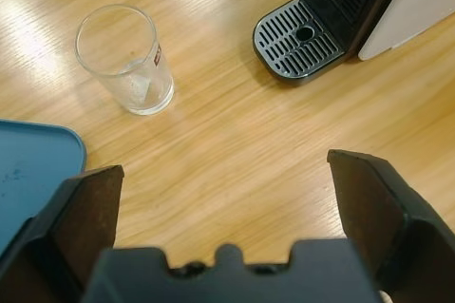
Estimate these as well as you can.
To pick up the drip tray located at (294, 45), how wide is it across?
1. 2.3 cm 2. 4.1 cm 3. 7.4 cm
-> 3.
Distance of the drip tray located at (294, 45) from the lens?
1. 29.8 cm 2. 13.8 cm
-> 1.
